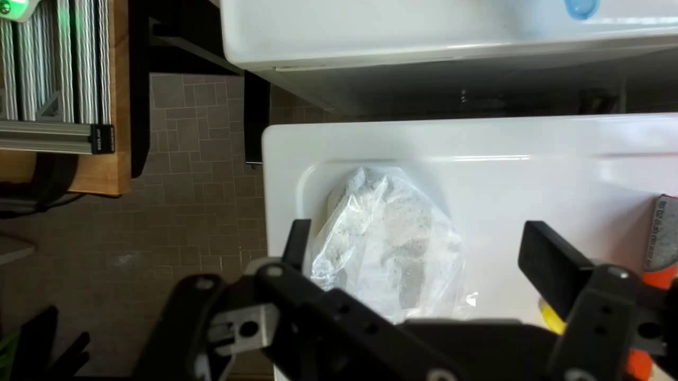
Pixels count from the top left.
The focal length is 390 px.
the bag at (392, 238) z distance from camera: 395 millimeters.
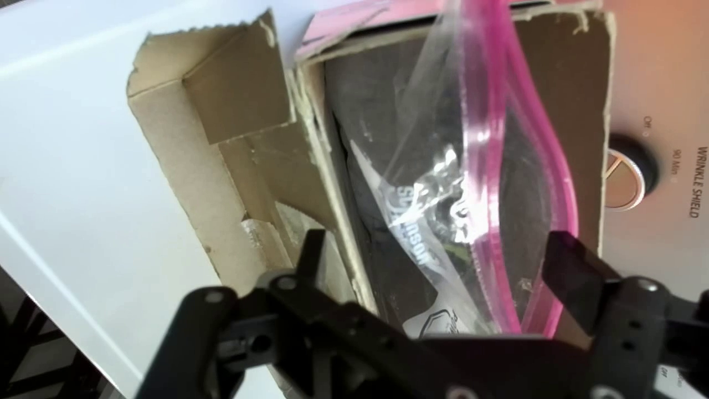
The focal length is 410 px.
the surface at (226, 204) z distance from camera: 232 millimeters.
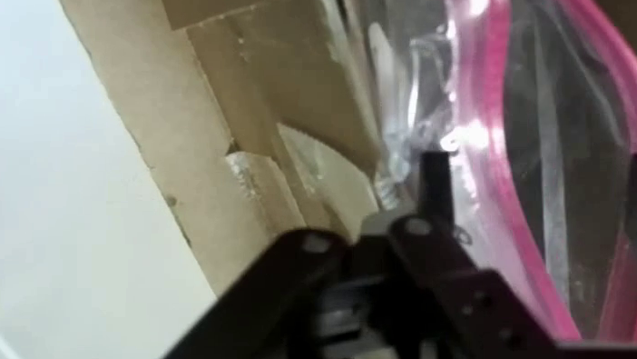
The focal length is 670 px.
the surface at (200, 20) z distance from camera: 191 millimeters.
